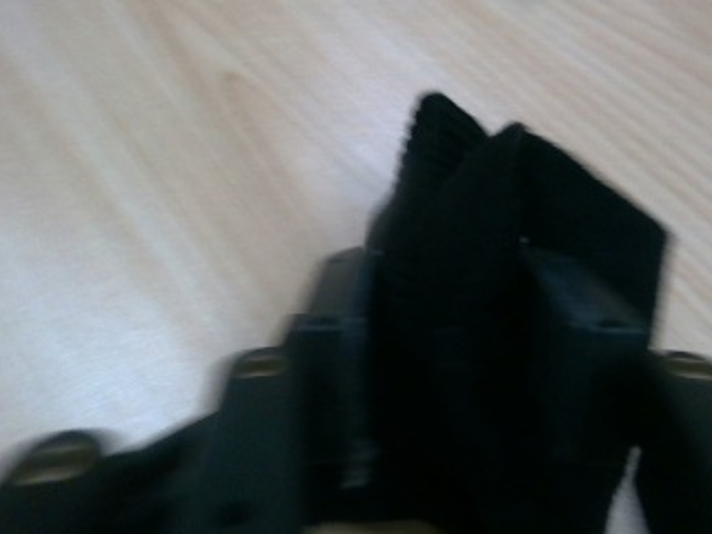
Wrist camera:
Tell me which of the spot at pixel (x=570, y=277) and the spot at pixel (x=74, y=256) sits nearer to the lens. spot at pixel (x=570, y=277)
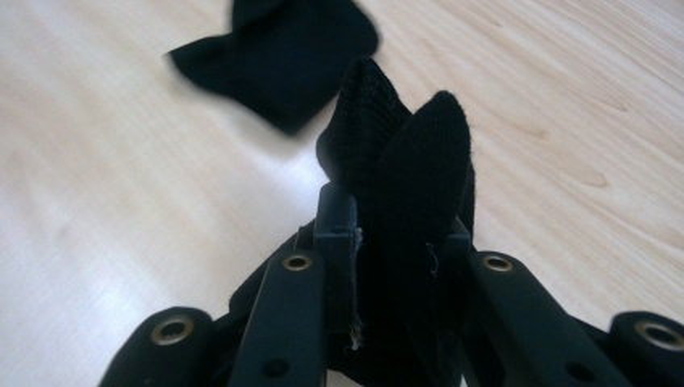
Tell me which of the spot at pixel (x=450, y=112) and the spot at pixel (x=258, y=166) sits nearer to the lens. spot at pixel (x=450, y=112)
